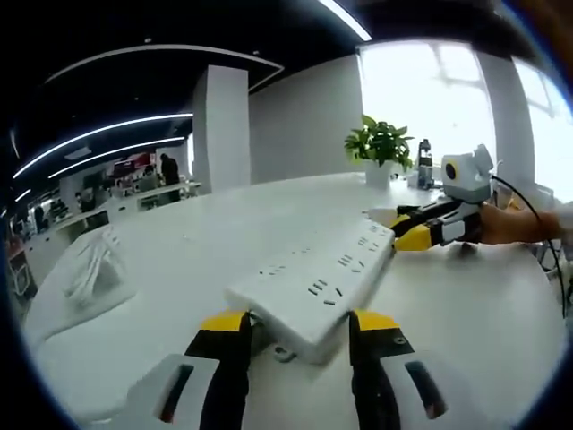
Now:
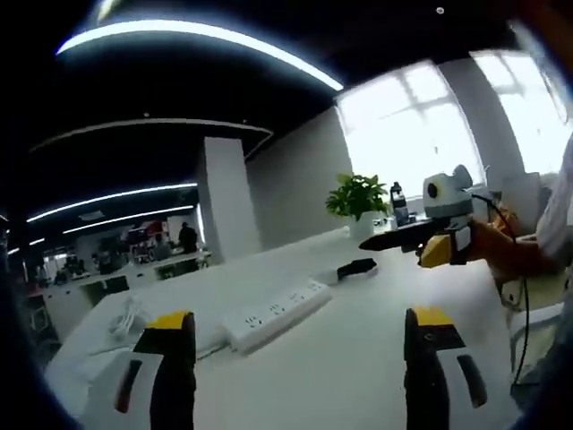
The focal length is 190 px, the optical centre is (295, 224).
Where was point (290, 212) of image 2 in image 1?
[288, 151]
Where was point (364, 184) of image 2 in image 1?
[389, 133]
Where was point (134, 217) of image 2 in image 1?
[122, 150]
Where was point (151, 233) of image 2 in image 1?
[138, 165]
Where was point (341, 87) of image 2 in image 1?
[369, 38]
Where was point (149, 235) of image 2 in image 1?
[135, 167]
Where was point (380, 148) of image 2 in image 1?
[397, 106]
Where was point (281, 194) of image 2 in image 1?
[281, 131]
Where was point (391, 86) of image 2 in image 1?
[423, 52]
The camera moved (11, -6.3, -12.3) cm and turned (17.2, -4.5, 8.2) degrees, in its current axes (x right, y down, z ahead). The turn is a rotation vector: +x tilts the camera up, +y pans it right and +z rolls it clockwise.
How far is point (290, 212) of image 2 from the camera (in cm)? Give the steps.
Same point in image 1: (288, 151)
Lens distortion: small
Corrected for the turn = (288, 151) rotated by (-17.2, 4.5, -8.2) degrees = (297, 212)
Disparity in x = 297 − 290 = 7 px, too small to triangulate
Depth by eye ≈ 330.9 cm
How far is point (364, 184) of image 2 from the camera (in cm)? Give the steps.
Same point in image 1: (389, 133)
Lens distortion: too large to triangulate
Depth by eye ≈ 99.3 cm
